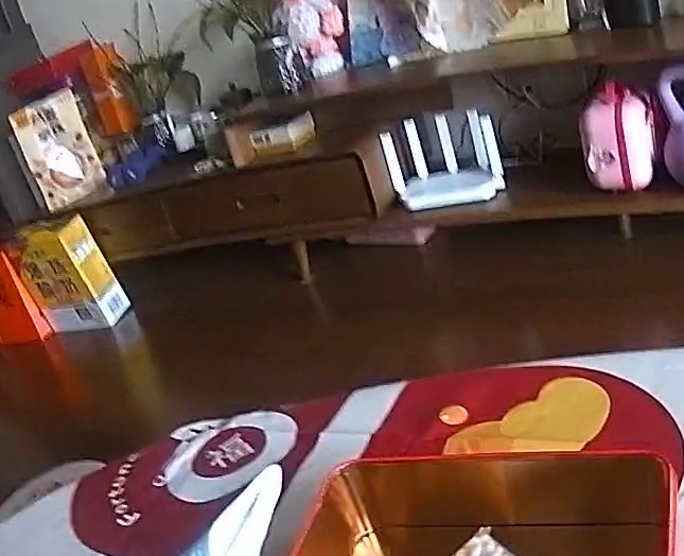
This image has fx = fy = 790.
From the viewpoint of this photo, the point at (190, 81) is 2.2 meters away.
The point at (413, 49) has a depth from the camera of 1.9 meters.
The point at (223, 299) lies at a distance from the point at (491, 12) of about 1.0 meters.
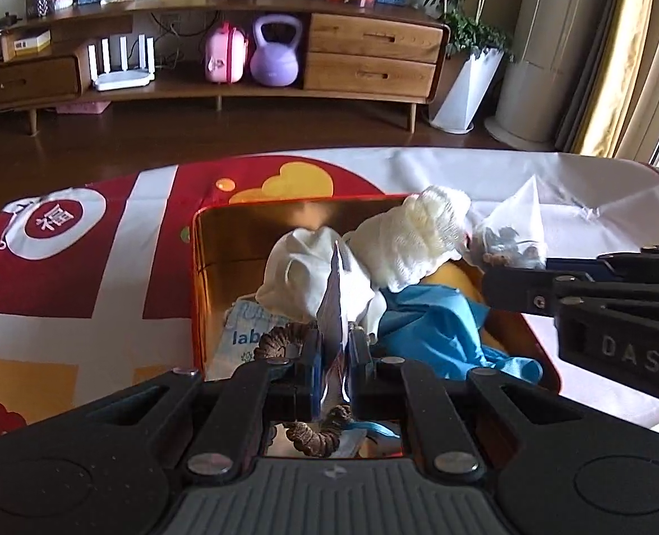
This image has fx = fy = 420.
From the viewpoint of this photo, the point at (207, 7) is 1.2 meters away.
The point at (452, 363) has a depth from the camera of 0.2 meters.
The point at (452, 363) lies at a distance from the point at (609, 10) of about 1.7 meters.
